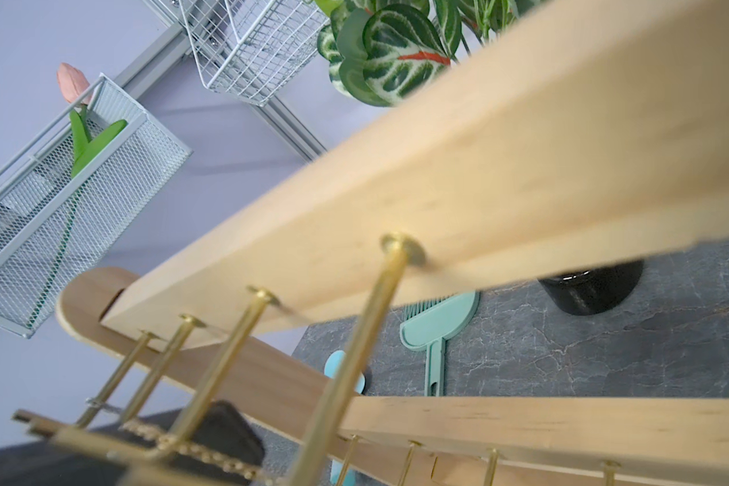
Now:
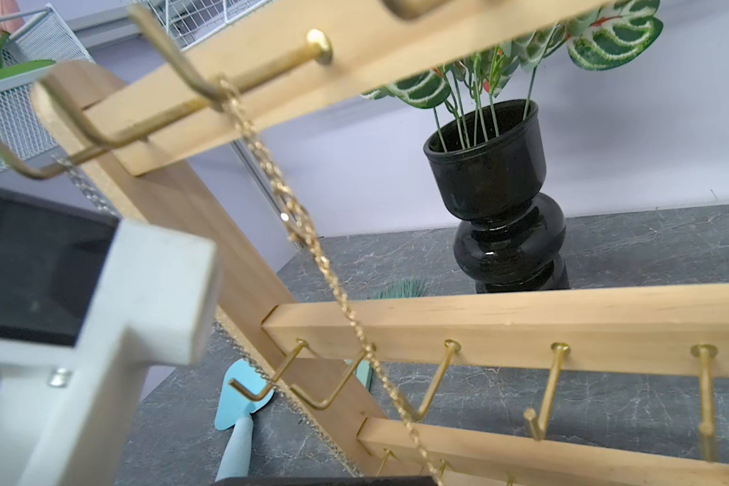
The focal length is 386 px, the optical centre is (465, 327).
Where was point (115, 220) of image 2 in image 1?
moved
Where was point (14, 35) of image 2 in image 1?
[90, 105]
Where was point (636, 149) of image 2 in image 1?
hidden
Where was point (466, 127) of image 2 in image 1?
hidden
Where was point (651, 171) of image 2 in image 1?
out of view
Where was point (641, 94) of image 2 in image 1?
out of view
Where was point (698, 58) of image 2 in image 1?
out of view
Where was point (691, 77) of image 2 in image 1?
out of view
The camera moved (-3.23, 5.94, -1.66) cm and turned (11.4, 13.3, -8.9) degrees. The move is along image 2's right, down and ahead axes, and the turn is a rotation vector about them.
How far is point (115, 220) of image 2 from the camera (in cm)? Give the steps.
Same point in image 1: it moved, so can't triangulate
Estimated depth: about 7.5 cm
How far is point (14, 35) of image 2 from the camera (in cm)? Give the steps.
Same point in image 1: (90, 105)
Lens distortion: small, but non-square pixels can throw off triangulation
Estimated depth: about 43.4 cm
